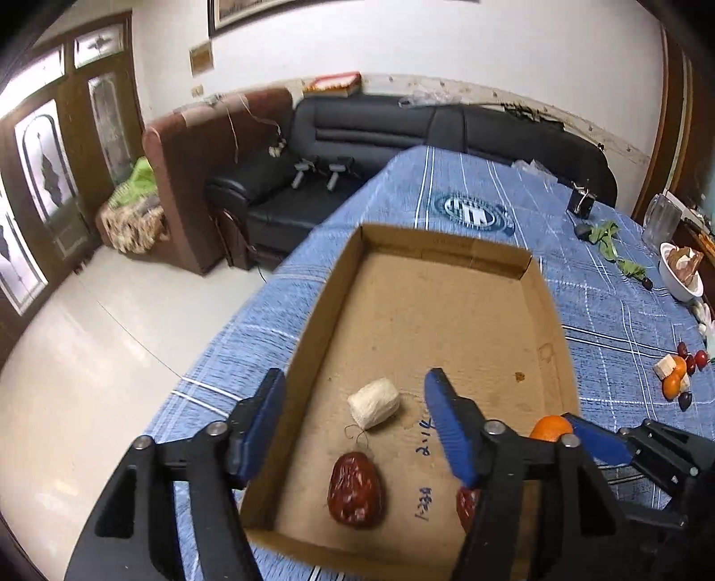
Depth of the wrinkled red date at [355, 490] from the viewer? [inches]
4.9

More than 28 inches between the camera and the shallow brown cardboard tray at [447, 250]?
no

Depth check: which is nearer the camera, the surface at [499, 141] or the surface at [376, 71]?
surface at [499, 141]

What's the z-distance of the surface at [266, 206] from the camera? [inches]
45.8

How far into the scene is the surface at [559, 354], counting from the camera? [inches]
7.2

